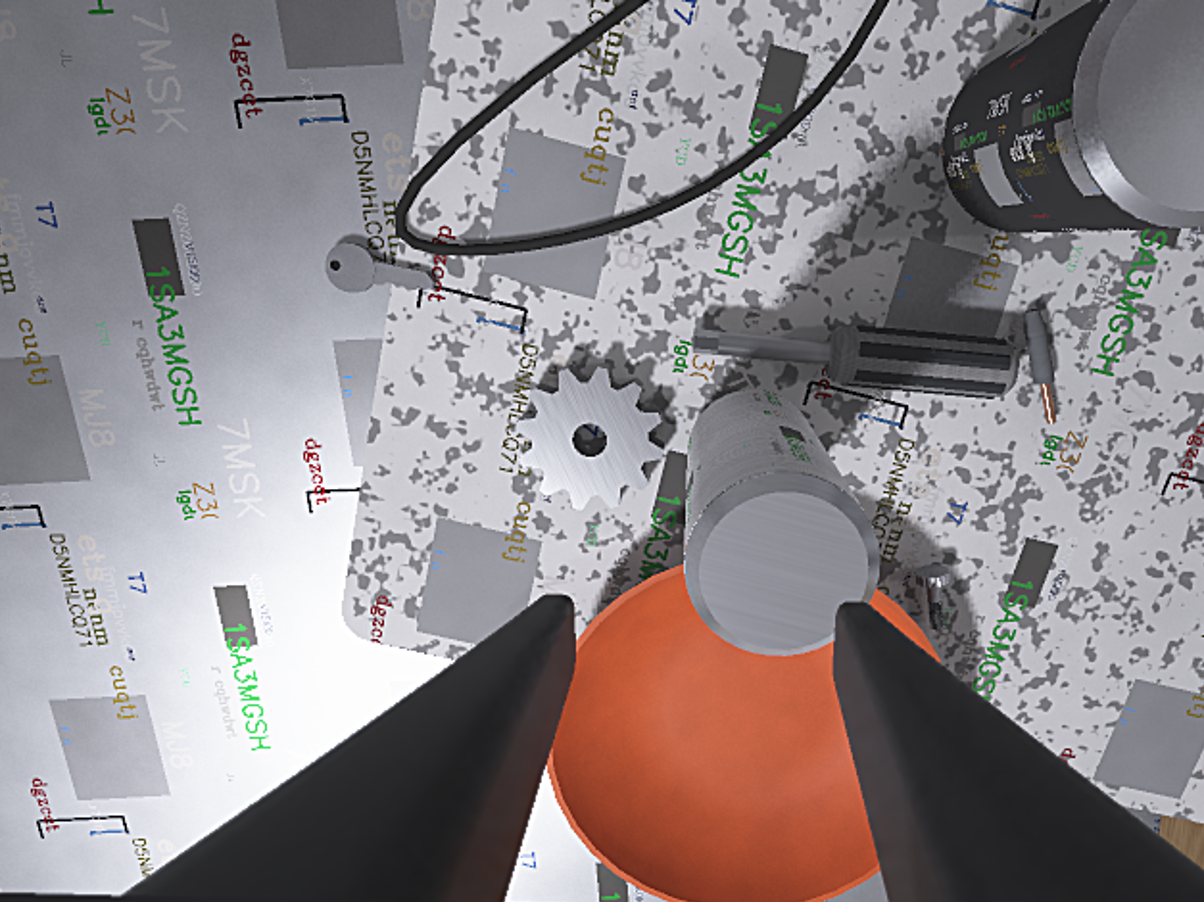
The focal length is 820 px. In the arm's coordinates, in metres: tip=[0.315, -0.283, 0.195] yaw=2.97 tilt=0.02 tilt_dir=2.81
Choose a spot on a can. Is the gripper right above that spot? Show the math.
Can: at (770, 528)
Going straight down, the gripper lands at: (698, 399)
Offset right in the picture ≈ 0.019 m
Offset up in the picture ≈ -0.008 m
Picture right, in the arm's axes = (cos(yaw), sin(yaw)) = (cos(2.97), sin(2.97)) = (-0.985, 0.171)
Picture up, in the arm's axes = (-sin(yaw), cos(yaw)) = (-0.171, -0.985)
Move = offset right × picture right + offset up × picture up = 0.019 × (-0.985, 0.171) + (-0.008) × (-0.171, -0.985) = (-0.017, 0.011) m
Target = tip + move = (0.315, -0.283) + (-0.017, 0.011) = (0.298, -0.272) m
Distance to move = √((-0.017)² + 0.011²) = 0.02025 m
Lined up (within 0.02 m)? 0.02025 ≥ 0.02, so no
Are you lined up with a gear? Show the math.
Gear: at (577, 459)
Going straight down, the gripper lands at: (698, 399)
Offset right in the picture ≈ -0.049 m
Offset up in the picture ≈ -0.023 m
Picture right, in the arm's axes = (cos(yaw), sin(yaw)) = (cos(2.97), sin(2.97)) = (-0.985, 0.171)
Picture up, in the arm's axes = (-sin(yaw), cos(yaw)) = (-0.171, -0.985)
Move = offset right × picture right + offset up × picture up = -0.049 × (-0.985, 0.171) + (-0.023) × (-0.171, -0.985) = (0.052, 0.014) m
Target = tip + move = (0.315, -0.283) + (0.052, 0.014) = (0.367, -0.269) m
Distance to move = √(0.052² + 0.014²) = 0.054 m
Lined up (within 0.02 m)? 0.054 ≥ 0.02, so no
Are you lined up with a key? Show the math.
Key: at (369, 271)
Going straight down, the gripper lands at: (698, 399)
Offset right in the picture ≈ -0.129 m
Offset up in the picture ≈ 0.050 m
Picture right, in the arm's axes = (cos(yaw), sin(yaw)) = (cos(2.97), sin(2.97)) = (-0.985, 0.171)
Picture up, in the arm's axes = (-sin(yaw), cos(yaw)) = (-0.171, -0.985)
Move = offset right × picture right + offset up × picture up = -0.129 × (-0.985, 0.171) + 0.050 × (-0.171, -0.985) = (0.119, -0.071) m
Target = tip + move = (0.315, -0.283) + (0.119, -0.071) = (0.434, -0.354) m
Distance to move = √(0.119² + (-0.071)²) = 0.139 m
Lined up (within 0.02 m)? 0.139 ≥ 0.02, so no
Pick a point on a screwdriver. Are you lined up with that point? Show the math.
Screwdriver: at (886, 357)
Going straight down, the gripper lands at: (698, 399)
Offset right in the picture ≈ 0.071 m
Offset up in the picture ≈ 0.022 m
Picture right, in the arm's axes = (cos(yaw), sin(yaw)) = (cos(2.97), sin(2.97)) = (-0.985, 0.171)
Picture up, in the arm's axes = (-sin(yaw), cos(yaw)) = (-0.171, -0.985)
Move = offset right × picture right + offset up × picture up = 0.071 × (-0.985, 0.171) + 0.022 × (-0.171, -0.985) = (-0.074, -0.010) m
Target = tip + move = (0.315, -0.283) + (-0.074, -0.010) = (0.241, -0.293) m
Distance to move = √((-0.074)² + (-0.010)²) = 0.075 m
Lined up (within 0.02 m)? 0.075 ≥ 0.02, so no
